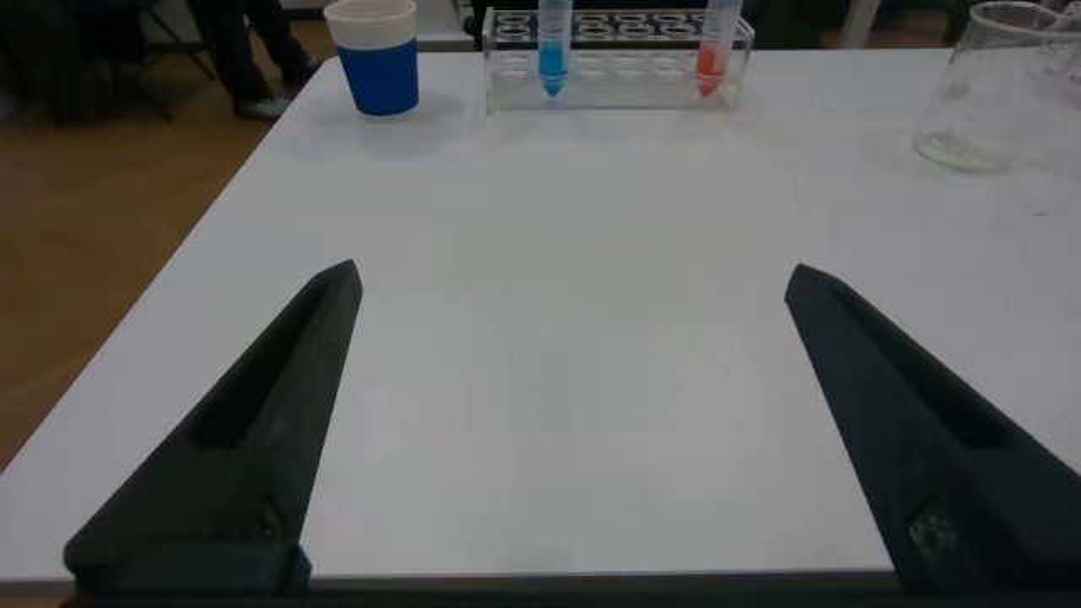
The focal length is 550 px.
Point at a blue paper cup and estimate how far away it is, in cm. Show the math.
Position in the image: (374, 24)
Edge pixels: (342, 59), (416, 55)
Size in the image = √((416 - 342)² + (59 - 55)²) = 74 px
True size ≈ 6.2 cm
Distance from the camera = focal length · true size / size in the image = 550 · 6.2 / 74 = 46.1 cm
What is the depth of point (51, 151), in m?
1.97
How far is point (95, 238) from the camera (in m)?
1.59
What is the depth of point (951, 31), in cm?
266.3
